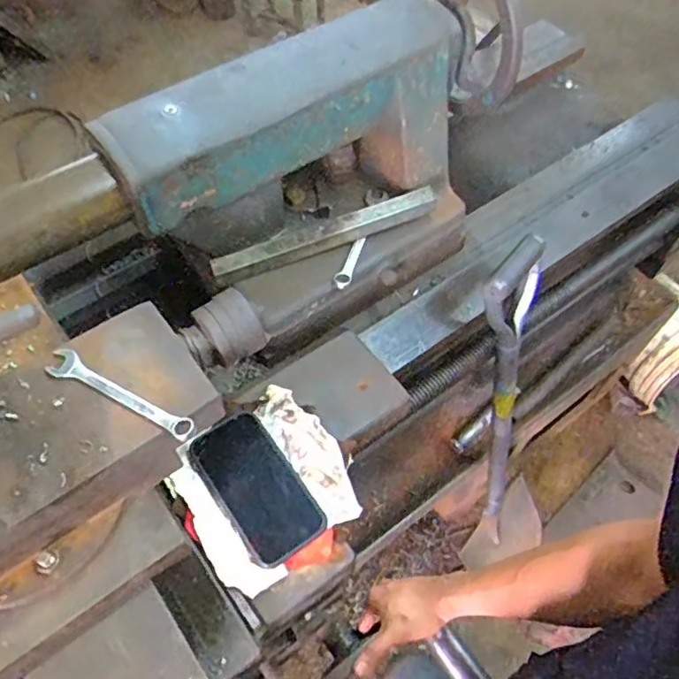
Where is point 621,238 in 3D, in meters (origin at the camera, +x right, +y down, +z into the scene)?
(0.489, -0.176, 1.082)

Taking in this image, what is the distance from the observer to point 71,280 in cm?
85.0

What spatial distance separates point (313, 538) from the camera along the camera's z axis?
0.628 metres

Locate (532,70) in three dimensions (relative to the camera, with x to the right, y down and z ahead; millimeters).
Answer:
(385, -537, 1241)

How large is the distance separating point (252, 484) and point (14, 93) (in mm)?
2261

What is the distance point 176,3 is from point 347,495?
243.3 cm

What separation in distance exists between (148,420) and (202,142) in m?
0.273

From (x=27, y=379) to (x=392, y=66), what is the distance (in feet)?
1.628

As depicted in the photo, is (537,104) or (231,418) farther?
(537,104)

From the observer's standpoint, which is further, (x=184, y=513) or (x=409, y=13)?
(x=409, y=13)

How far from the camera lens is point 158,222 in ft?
2.079

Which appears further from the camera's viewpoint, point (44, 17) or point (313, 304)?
point (44, 17)

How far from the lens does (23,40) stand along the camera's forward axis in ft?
7.469

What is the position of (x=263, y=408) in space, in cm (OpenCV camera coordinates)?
(-8.6, 7.9, 70.6)

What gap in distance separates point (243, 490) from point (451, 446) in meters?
0.674

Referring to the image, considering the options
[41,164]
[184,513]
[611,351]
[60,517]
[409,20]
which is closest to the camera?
[60,517]

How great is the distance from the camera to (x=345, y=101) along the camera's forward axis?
0.684m

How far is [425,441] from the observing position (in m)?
1.244

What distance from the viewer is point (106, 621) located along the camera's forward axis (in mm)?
569

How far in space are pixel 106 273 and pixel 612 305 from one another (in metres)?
1.111

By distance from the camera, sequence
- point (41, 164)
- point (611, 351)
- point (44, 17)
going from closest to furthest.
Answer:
point (611, 351)
point (41, 164)
point (44, 17)

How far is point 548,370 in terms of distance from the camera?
133.6cm

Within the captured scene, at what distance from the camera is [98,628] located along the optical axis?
0.565m
